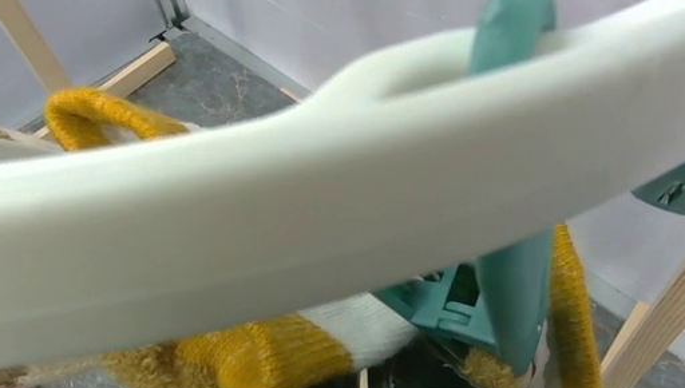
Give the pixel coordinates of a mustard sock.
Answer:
(249,352)

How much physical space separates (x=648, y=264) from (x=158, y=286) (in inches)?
18.51

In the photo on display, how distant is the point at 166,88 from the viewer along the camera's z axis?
0.701 metres

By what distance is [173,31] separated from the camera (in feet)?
2.621

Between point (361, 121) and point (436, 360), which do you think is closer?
point (361, 121)

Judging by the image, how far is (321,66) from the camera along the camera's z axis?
2.087ft

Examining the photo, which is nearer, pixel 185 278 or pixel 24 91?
pixel 185 278

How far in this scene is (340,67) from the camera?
24.04 inches

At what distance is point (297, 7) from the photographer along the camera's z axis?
607 millimetres

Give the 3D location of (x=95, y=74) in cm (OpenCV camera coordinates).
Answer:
(-32.8, -15.9, 79.7)

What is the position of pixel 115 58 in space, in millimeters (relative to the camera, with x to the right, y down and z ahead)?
(-304, -182, 805)

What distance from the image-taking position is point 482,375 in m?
0.090

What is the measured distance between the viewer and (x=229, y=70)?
0.710 metres

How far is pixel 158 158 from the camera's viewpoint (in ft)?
0.170

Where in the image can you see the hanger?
(344,185)

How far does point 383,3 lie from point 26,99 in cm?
49.7

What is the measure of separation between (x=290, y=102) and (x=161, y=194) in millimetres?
622

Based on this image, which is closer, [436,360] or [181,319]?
[181,319]

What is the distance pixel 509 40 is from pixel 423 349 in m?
0.056
